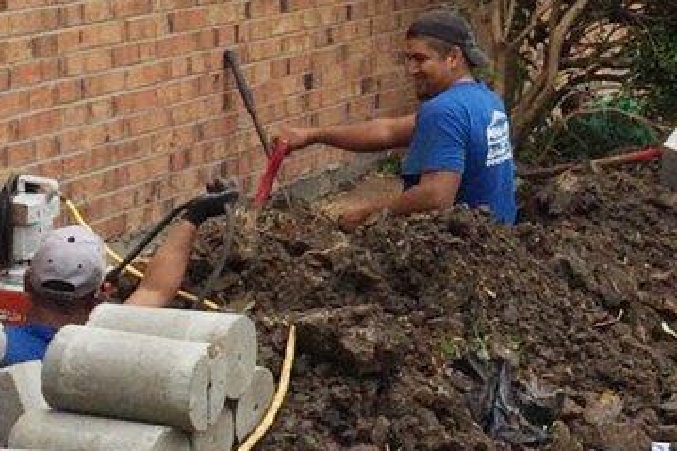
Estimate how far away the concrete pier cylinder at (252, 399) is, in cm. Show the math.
Opposite edges: (272, 373), (235, 437)
True span ≈ 22.6 cm
Span in pixels = √((272 − 235)² + (437 − 373)²) = 74 px
Focal length ≈ 2190 px
Distance = focal length × true span / span in pixels = 2190 × 22.6 / 74 = 668.8 cm
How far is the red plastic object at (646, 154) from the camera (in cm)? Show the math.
Opposite edges: (627, 160), (661, 150)
True span ≈ 19.0 cm
Span in pixels = √((661 − 627)² + (160 − 150)²) = 35 px
Distance = focal length × true span / span in pixels = 2190 × 19.0 / 35 = 1188.9 cm
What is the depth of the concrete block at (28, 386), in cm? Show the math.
Opposite edges: (21, 363), (29, 411)
True span ≈ 14.3 cm
Span in pixels = √((29 − 21)² + (411 − 363)²) = 49 px
Distance = focal length × true span / span in pixels = 2190 × 14.3 / 49 = 639.1 cm
